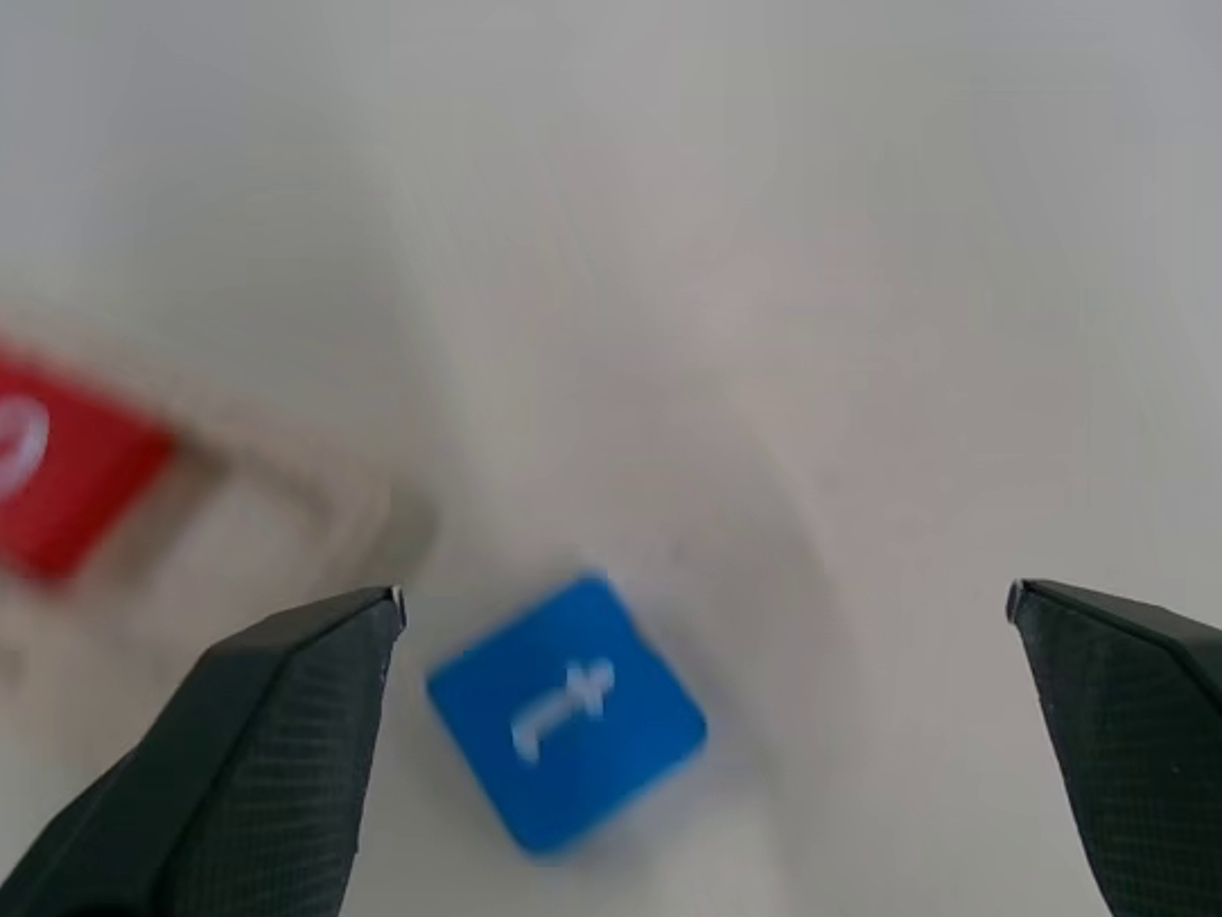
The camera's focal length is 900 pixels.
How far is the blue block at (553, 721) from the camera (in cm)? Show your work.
Physical size: about 3.3 cm
Edge pixels: (475, 774), (655, 654)
Apparent size = sqrt((655 - 475)^2 + (774 - 654)^2) = 216 px
Distance = focal length * physical size / apparent size = 900 * 3.3 / 216 = 13.8 cm
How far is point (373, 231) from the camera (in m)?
0.193
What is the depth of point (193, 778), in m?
0.062
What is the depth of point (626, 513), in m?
0.164
